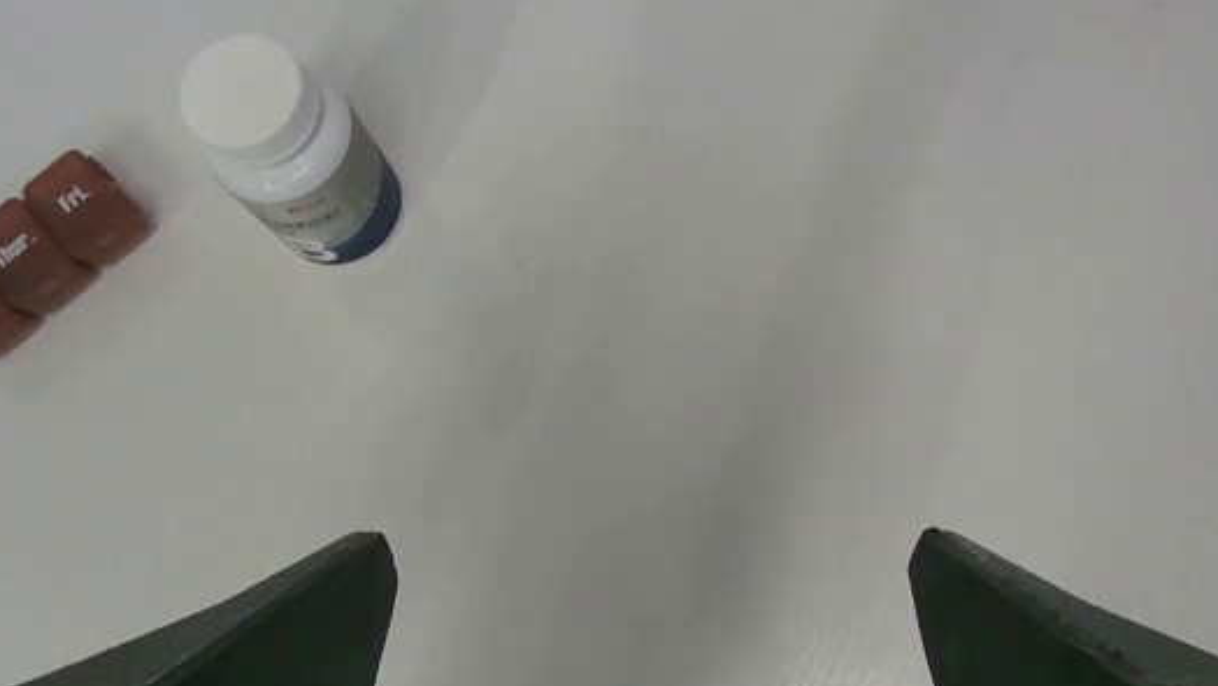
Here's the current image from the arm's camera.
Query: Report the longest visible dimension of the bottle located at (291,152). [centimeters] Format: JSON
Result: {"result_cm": 8.8}
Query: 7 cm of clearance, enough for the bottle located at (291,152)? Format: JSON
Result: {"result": true}
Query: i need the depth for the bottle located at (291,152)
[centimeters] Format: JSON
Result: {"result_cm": 28.4}
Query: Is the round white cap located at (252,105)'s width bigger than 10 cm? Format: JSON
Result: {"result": false}
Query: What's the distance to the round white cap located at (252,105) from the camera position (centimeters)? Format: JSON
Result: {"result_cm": 27.5}
